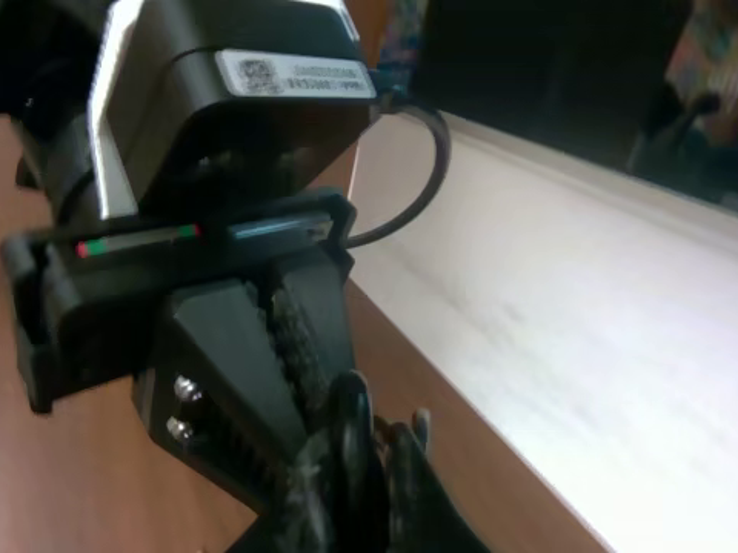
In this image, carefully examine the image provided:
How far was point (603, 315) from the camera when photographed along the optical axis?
593 mm

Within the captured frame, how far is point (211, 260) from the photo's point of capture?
0.429 ft

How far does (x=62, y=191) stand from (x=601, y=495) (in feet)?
2.114

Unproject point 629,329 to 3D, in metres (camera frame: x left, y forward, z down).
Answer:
(-0.294, 0.565, 0.060)

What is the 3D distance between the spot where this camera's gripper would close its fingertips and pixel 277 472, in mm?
35

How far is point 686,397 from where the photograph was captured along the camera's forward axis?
1.681ft

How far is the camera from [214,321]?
12.1 centimetres

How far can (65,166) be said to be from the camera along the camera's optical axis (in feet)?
0.513

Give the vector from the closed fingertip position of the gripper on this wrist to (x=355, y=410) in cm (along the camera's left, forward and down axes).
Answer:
(0.1, -0.4, -1.0)

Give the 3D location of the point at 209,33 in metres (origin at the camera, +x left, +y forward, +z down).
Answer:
(0.028, 0.086, -0.042)

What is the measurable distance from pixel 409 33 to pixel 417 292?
0.499 metres

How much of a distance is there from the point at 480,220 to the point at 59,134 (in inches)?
26.10

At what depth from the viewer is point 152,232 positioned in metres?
0.129

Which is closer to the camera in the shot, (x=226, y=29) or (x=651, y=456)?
(x=226, y=29)

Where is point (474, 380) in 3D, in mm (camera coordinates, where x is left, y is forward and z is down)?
(-163, 777, 161)

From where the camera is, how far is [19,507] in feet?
1.516

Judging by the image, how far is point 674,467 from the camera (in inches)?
20.59

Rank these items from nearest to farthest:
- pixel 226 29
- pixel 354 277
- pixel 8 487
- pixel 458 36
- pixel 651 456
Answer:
1. pixel 226 29
2. pixel 8 487
3. pixel 651 456
4. pixel 458 36
5. pixel 354 277

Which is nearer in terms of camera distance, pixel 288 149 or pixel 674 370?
pixel 288 149

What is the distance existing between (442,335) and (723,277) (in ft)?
1.430

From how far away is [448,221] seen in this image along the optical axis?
0.830m

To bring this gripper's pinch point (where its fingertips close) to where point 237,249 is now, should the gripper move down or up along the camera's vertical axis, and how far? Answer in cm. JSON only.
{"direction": "up", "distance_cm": 4.2}

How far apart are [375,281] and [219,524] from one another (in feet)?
1.978

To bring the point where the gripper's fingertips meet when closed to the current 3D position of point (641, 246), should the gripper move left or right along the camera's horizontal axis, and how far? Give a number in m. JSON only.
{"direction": "right", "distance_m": 0.303}

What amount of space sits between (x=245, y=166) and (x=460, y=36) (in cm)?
93.3

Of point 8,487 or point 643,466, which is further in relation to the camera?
point 643,466

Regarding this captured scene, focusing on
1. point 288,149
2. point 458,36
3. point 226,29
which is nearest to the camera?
point 226,29
